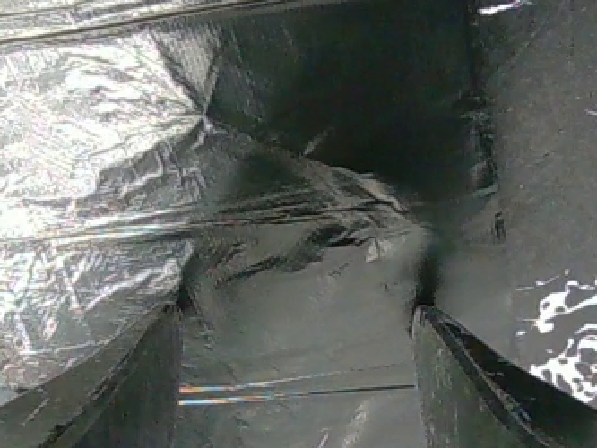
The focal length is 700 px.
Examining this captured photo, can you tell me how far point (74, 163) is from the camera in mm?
136

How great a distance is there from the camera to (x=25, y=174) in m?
0.14

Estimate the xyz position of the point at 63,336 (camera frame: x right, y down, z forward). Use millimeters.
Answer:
(-54, 26, 162)

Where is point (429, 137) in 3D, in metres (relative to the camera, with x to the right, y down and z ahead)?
(0.024, -0.016, 0.128)

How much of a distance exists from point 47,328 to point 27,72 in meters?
0.06

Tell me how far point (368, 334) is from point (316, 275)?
0.02 meters

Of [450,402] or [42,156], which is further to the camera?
[42,156]

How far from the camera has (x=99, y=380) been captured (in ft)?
0.33

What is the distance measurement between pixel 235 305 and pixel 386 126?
53 millimetres

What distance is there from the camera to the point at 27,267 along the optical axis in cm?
15.1

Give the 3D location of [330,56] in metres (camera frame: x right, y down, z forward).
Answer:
(0.006, -0.029, 0.121)

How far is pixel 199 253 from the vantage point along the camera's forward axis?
0.482 ft

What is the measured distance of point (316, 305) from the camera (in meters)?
0.15

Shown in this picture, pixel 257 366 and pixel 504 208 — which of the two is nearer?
pixel 504 208

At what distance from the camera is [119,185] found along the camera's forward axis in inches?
5.45

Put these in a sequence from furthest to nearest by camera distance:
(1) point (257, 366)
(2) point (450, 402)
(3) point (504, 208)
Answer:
(1) point (257, 366)
(3) point (504, 208)
(2) point (450, 402)

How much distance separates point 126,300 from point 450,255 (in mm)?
71

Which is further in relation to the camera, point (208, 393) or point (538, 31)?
point (208, 393)

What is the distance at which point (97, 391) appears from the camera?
0.10 metres

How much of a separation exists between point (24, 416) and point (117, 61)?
0.06 m

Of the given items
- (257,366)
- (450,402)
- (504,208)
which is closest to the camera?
(450,402)

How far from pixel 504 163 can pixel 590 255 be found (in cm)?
2.8

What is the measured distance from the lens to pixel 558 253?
0.456 feet
